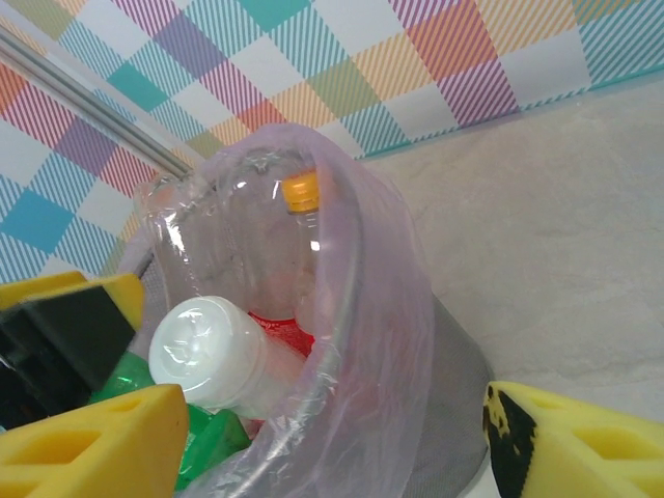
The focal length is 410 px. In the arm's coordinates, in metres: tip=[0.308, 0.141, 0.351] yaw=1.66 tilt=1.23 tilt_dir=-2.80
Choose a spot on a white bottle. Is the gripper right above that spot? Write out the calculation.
White bottle: at (209, 348)
Spot straight below the gripper: below the picture
Gap right in the picture ≈ -0.097 m
Gap up in the picture ≈ 0.056 m
Picture right, in the arm's axes = (cos(yaw), sin(yaw)) = (cos(1.66), sin(1.66)) = (-0.089, 0.996)
Picture up, in the arm's axes = (-sin(yaw), cos(yaw)) = (-0.996, -0.089)
Move = gap right × picture right + gap up × picture up = -0.097 × (-0.089, 0.996) + 0.056 × (-0.996, -0.089) = (-0.047, -0.102) m
Goal = tip + move = (0.308, 0.141) + (-0.047, -0.102) = (0.261, 0.039) m
Distance to move = √((-0.047)² + (-0.102)²) = 0.112 m
Lined up (within 0.02 m)? 0.112 ≥ 0.02, so no
